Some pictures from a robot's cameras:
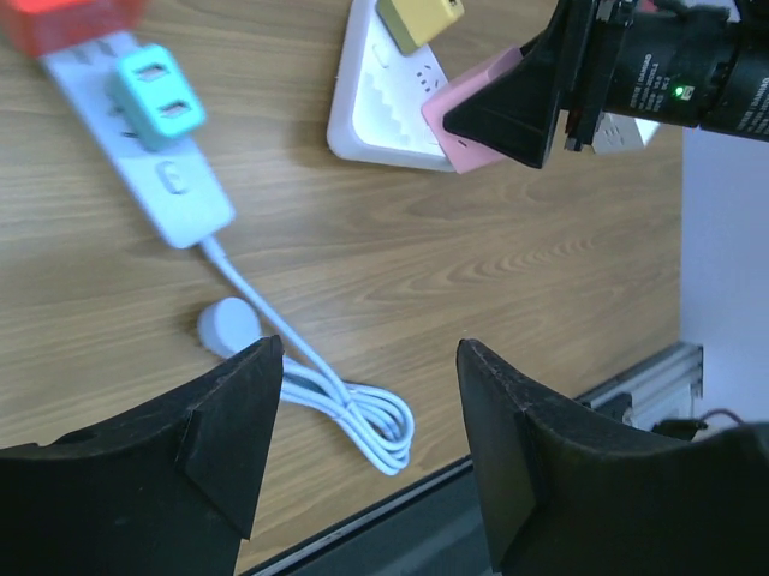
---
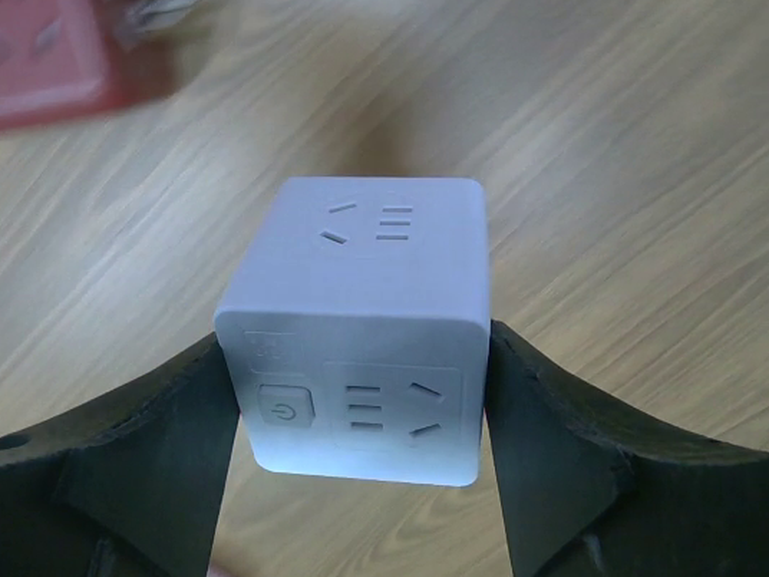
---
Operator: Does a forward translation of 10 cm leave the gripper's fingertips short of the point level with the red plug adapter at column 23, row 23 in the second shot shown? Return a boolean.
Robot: false
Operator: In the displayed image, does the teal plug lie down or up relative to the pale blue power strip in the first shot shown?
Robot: up
